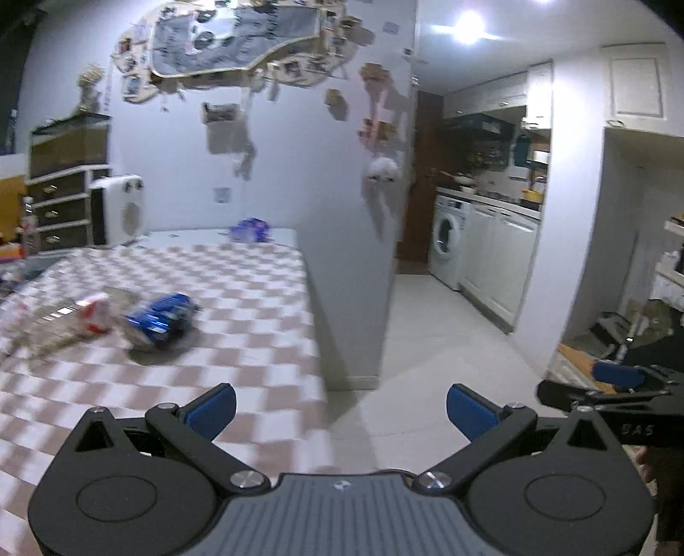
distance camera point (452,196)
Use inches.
108.3 inches
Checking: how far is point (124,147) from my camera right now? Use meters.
0.890 meters
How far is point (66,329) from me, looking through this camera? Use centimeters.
33.5 centimeters
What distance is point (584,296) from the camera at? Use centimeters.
140.8 centimeters
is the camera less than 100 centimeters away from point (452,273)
no
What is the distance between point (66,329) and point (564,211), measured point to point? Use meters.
2.084 meters
